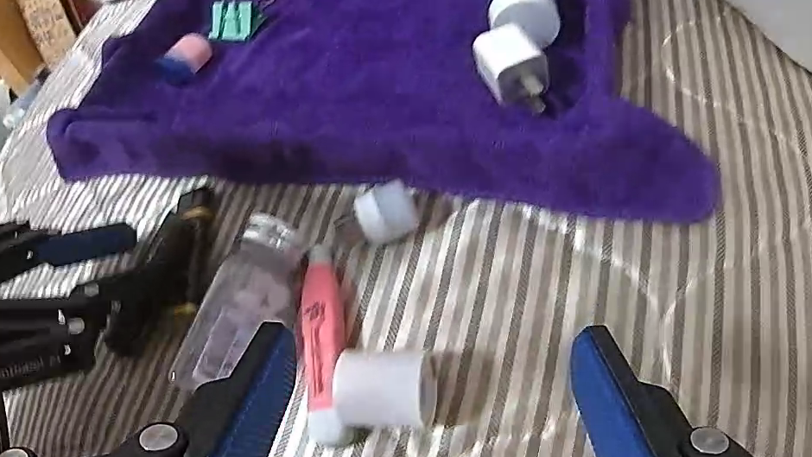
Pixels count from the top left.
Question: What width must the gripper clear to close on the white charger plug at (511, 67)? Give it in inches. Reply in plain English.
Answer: To fit around the white charger plug at (511, 67), the fingers should spread 1.2 in.

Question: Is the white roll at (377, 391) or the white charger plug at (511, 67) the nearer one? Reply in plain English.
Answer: Looking at the white roll at (377, 391) and the white charger plug at (511, 67), what sits nearer the lens is the white roll.

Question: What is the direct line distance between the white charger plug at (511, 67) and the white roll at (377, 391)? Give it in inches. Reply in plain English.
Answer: Measured point to point, the white charger plug at (511, 67) and the white roll at (377, 391) are 5.9 in apart.

